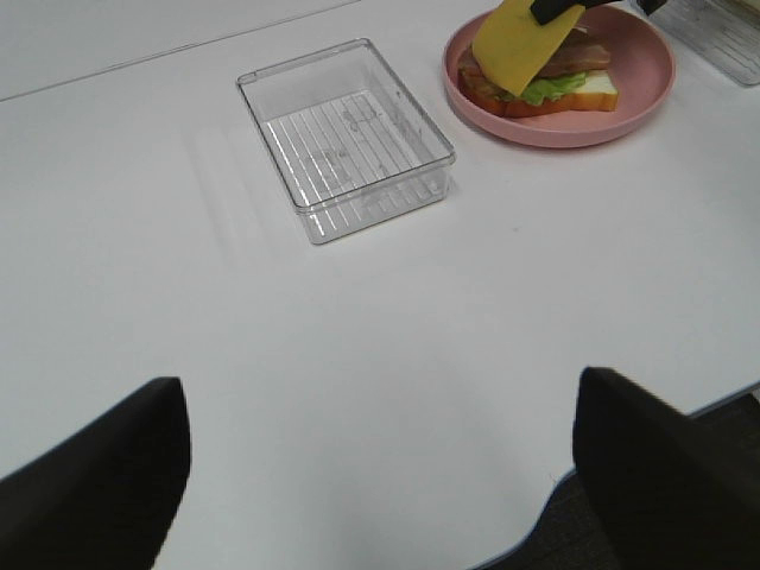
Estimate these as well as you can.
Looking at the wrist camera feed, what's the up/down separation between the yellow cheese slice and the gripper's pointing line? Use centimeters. 6.3 up
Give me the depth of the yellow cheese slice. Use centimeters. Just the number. 49.8
